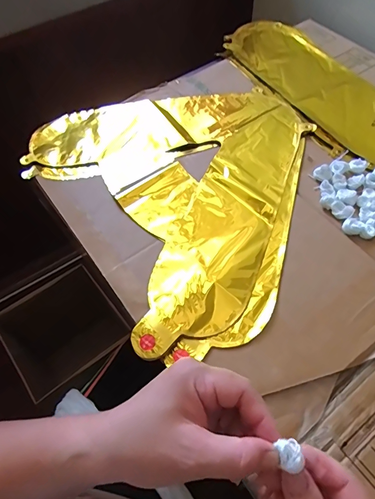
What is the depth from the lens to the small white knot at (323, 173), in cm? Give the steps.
Edges: (312, 174), (332, 174)
Physical span across the line of sight ~ 2.5 cm
Span in the image = 332 - 312 = 20 px
Focal length ~ 360 px
Depth = focal length * physical span / span in the image = 360 * 2.5 / 20 = 45.0 cm
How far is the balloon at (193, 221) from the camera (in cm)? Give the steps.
Edges: (21, 177), (298, 177)
Physical span across the line of sight ~ 35.4 cm
Span in the image = 298 - 21 = 277 px
Depth = focal length * physical span / span in the image = 360 * 35.4 / 277 = 46.0 cm
